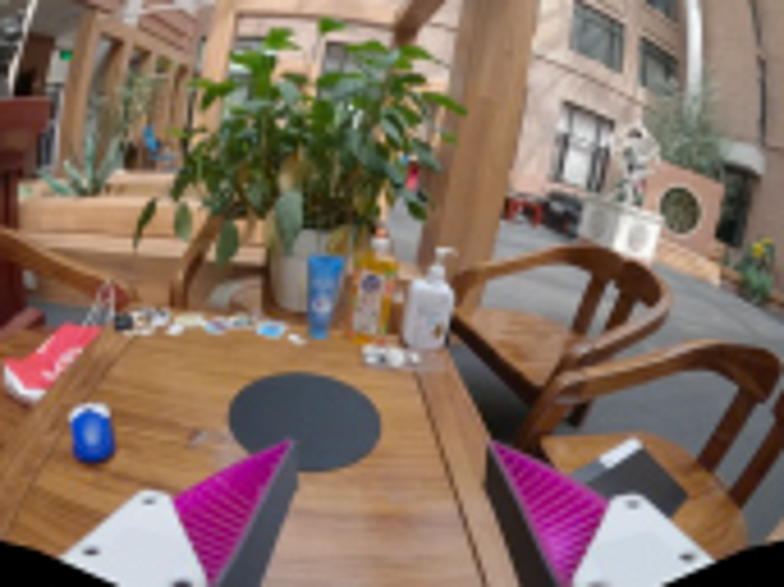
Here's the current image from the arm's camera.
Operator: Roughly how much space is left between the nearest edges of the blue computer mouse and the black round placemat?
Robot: approx. 16.5 cm
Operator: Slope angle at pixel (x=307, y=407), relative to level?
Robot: approx. 2 degrees
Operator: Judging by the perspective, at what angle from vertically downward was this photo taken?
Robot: approx. 69 degrees
